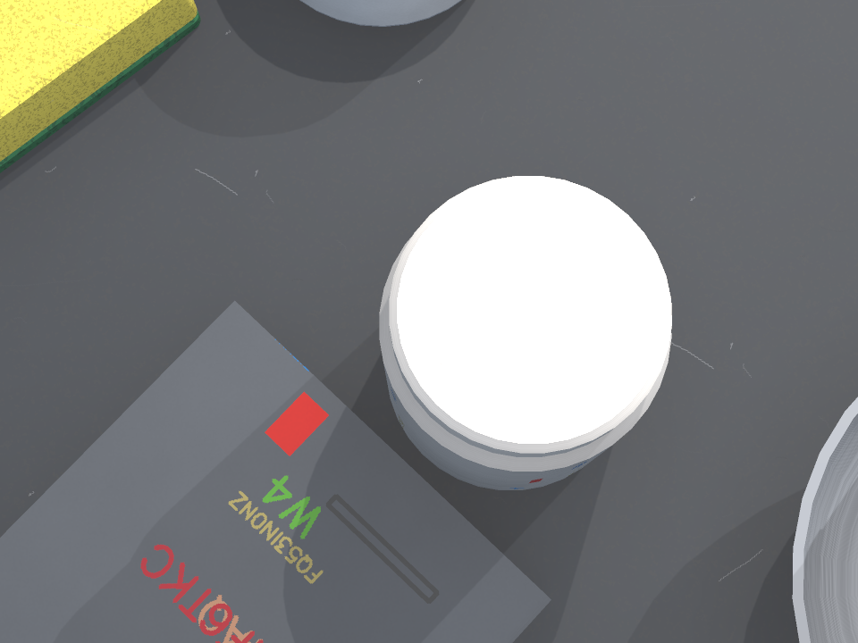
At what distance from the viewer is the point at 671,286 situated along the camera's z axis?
435mm

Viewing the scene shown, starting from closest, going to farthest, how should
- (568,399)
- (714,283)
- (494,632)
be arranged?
(568,399) → (494,632) → (714,283)

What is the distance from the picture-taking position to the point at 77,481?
1.330 ft

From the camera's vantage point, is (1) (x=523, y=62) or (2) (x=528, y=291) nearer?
(2) (x=528, y=291)

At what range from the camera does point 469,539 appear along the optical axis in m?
0.403

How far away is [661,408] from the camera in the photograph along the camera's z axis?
0.428 metres

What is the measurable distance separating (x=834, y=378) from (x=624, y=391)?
125 millimetres

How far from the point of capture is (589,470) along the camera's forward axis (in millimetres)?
424

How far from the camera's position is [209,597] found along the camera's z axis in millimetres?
399

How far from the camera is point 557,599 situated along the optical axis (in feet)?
1.367

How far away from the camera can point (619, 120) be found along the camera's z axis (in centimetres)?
44.5

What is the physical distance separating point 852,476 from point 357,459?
144 millimetres

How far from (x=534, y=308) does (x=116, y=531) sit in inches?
5.84

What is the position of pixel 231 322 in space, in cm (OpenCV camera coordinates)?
(-5.9, 0.0, 41.4)

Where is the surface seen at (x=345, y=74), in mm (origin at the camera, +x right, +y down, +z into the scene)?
(-27, -80, 448)

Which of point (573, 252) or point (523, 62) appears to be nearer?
point (573, 252)

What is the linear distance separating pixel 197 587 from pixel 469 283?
0.131m

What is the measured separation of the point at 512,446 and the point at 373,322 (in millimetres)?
112

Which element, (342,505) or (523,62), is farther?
(523,62)

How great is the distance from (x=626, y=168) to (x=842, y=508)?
124 mm

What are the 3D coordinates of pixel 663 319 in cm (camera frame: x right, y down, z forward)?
(5.7, -0.1, 33.6)

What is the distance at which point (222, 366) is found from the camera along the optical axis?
0.412 metres

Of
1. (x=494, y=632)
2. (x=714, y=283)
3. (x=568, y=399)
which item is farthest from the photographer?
(x=714, y=283)
